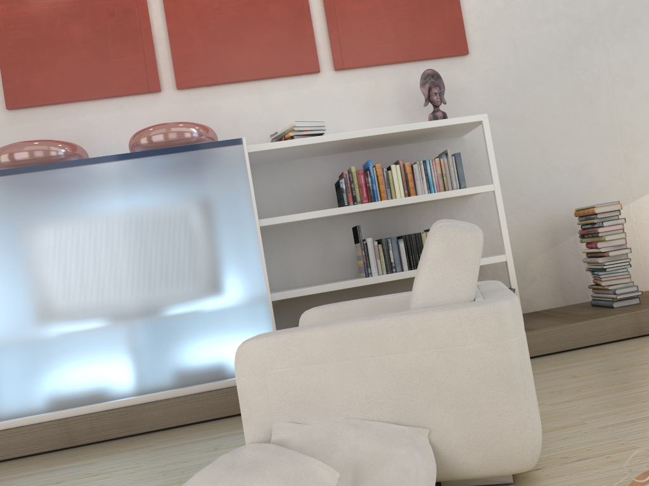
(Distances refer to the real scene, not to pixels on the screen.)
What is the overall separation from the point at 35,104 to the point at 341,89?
2074 mm

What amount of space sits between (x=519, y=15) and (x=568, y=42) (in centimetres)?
43

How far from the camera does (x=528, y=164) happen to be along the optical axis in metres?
4.17

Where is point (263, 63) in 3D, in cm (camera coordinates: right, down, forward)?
(-42, -126, 393)

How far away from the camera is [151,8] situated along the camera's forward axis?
389 centimetres

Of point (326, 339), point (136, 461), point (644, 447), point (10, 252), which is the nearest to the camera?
point (326, 339)

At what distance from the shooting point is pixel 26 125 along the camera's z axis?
3754mm

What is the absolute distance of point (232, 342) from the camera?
125 inches

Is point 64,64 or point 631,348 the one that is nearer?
point 631,348

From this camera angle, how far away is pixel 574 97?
424 cm

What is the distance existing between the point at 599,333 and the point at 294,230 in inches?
80.9

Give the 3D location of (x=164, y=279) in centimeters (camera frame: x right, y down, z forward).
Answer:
(-90, 20, 315)

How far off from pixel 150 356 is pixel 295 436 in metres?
1.63

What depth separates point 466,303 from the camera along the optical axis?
1.73 meters

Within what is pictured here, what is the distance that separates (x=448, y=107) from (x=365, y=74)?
0.66m

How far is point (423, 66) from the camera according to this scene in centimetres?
411

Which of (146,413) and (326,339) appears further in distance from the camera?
(146,413)

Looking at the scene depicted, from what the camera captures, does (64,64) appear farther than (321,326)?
Yes

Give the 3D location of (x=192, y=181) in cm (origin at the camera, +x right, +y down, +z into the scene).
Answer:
(-75, -35, 320)

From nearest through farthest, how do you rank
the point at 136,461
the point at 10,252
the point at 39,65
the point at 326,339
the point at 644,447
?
the point at 326,339
the point at 644,447
the point at 136,461
the point at 10,252
the point at 39,65

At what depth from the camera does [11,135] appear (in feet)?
12.3

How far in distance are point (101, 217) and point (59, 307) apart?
0.54 metres

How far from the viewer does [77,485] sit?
94.9 inches
